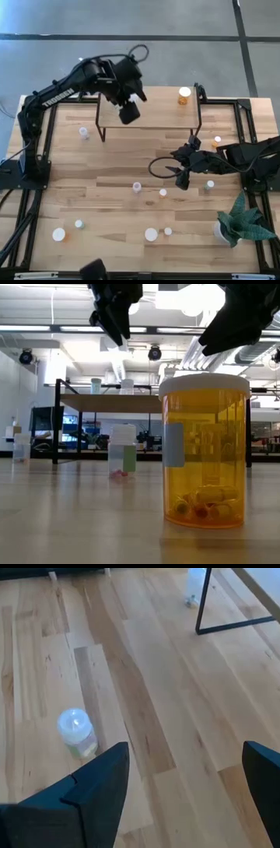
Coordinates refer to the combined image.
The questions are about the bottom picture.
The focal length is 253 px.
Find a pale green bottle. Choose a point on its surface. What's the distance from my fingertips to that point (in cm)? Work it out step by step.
Where the fingertips would meet: pixel (189, 751), depth ≈ 10.9 cm
Pale green bottle: pixel (78, 733), depth ≈ 25.4 cm
Ahead = object depth - fingertip depth = 25.4 - 10.9 = 14.5 cm
Right of the fingertips ≈ -9.9 cm
Down from the fingertips ≈ 0.7 cm
Distance = √(ahead² + right² + down²) = √(14.5² + (-9.9)² + 0.7²) = 17.6 cm
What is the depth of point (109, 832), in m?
0.08
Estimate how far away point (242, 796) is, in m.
0.28
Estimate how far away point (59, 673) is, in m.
0.37
